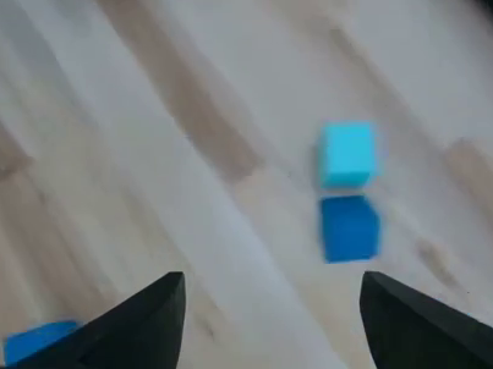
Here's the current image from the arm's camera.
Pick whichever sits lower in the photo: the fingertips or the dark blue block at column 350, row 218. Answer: the fingertips
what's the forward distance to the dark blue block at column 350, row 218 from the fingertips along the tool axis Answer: about 5.3 in
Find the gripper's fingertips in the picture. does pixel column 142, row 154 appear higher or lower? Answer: higher
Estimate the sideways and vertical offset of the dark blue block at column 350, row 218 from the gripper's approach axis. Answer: right by 2.3 in; down by 1.0 in
